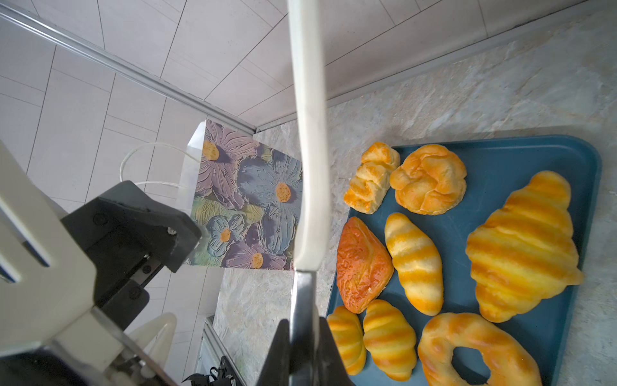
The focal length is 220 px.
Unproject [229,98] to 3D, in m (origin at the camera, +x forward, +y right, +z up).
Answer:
(0.696, -0.217, 0.330)

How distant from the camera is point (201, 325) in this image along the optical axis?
856 mm

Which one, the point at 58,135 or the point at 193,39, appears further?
the point at 58,135

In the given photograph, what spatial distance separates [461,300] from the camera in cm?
26.7

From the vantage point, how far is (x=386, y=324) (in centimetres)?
29.5

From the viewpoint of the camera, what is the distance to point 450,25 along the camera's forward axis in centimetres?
31.7

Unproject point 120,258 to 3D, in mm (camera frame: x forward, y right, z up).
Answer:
(153, -125, -32)

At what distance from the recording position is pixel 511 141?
0.828ft

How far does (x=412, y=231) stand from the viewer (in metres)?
0.296

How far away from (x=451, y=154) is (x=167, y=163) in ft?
2.601

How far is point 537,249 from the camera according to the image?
7.71 inches

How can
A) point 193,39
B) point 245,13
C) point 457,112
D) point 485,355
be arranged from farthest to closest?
point 193,39 → point 245,13 → point 457,112 → point 485,355

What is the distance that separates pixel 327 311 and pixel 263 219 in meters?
0.208

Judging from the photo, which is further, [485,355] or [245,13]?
[245,13]

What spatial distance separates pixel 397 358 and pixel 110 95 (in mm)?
915

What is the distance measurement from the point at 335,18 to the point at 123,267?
42.5cm

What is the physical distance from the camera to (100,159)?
0.642 metres

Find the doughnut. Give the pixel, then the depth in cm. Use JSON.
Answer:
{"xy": [468, 329], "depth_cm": 23.8}
